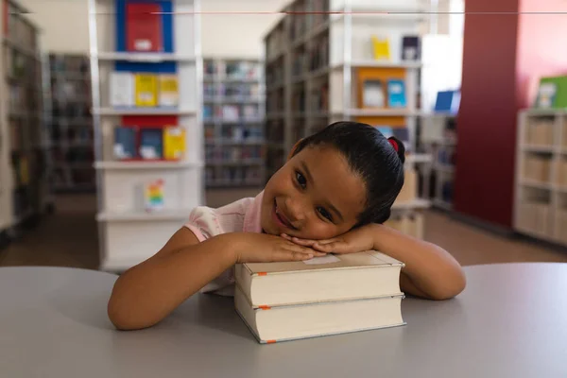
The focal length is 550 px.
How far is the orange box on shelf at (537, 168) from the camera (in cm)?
444.5
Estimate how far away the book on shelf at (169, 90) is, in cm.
328.7
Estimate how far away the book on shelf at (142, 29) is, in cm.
323.8
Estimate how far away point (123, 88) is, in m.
3.238
